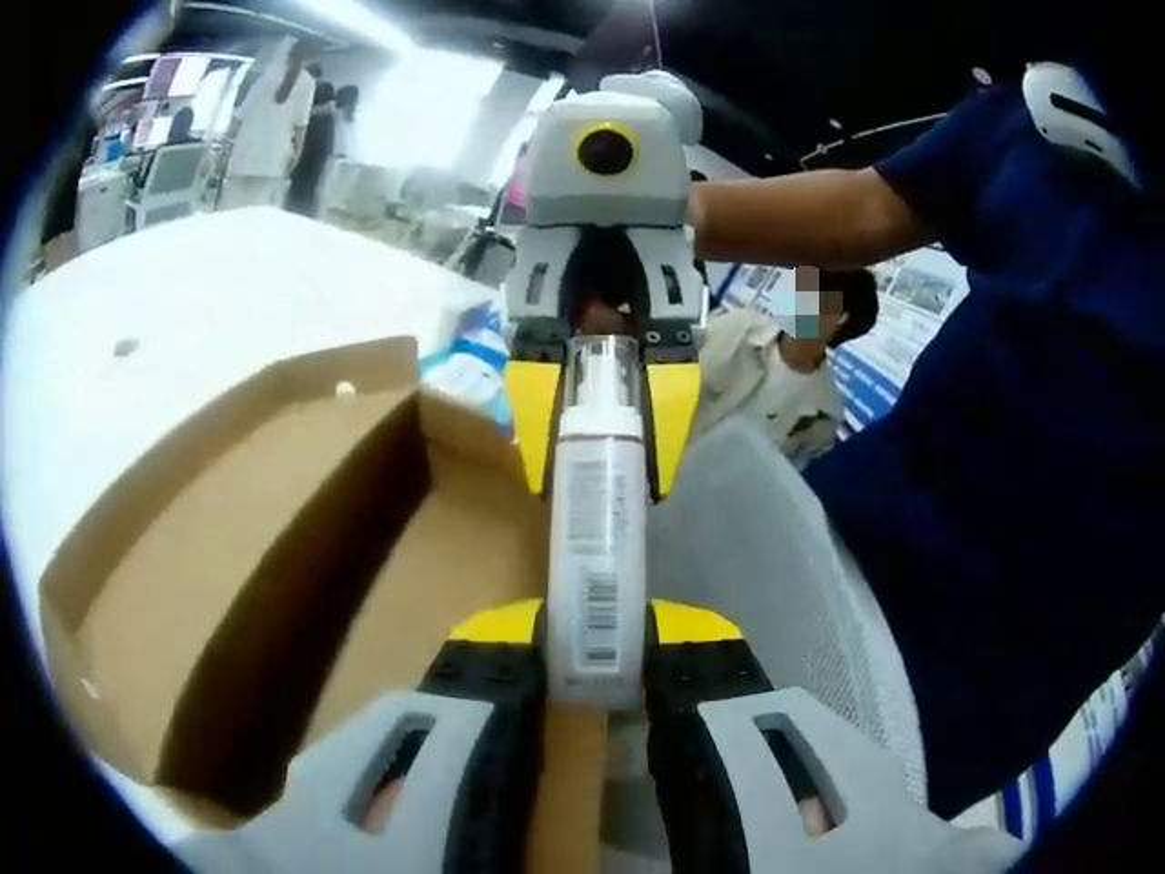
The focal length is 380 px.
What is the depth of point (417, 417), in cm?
26.4
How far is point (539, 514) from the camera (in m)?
0.302
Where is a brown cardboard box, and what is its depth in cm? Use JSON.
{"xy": [304, 556], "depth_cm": 14.2}
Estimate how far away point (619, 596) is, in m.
0.098
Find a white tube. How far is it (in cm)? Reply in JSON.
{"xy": [596, 601], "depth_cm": 9.7}
